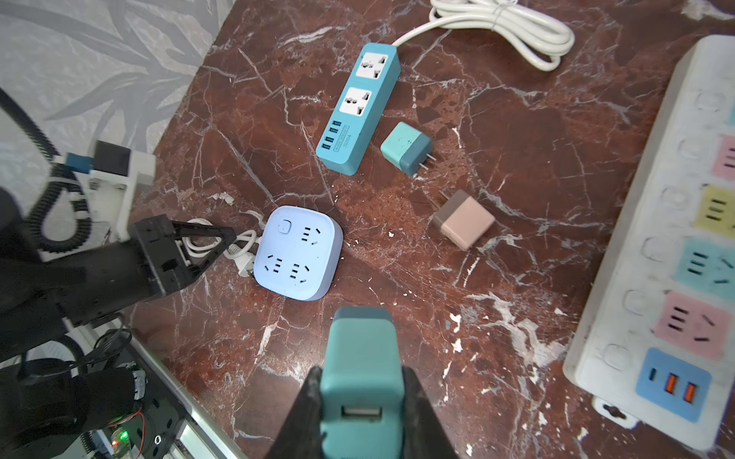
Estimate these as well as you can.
If the pink-brown charger at column 463, row 223 and the block at column 298, row 252 were accidentally swapped, on which side of the pink-brown charger at column 463, row 223 would the block at column 298, row 252 then be, left or right? right
From the viewpoint of someone standing in front of the camera but facing toward the lens, on which side, left or right, does the pink-brown charger at column 463, row 223 sit relative to the block at column 298, row 252? left
If both were the same real size, which would look smaller in the photo: the teal plug at column 362, row 374 or the pink-brown charger at column 463, row 223? the pink-brown charger
A snug case is made for the block at column 298, row 252 and another for the pink-brown charger at column 463, row 223. Which case should the gripper reach for to store the block at column 298, row 252, the smaller box or the bigger box? the bigger box
Were the photo printed and hung upside down on a wall, which of the pink-brown charger at column 463, row 223 or the teal plug at column 362, row 374 would be seen nearer the ceiling? the teal plug
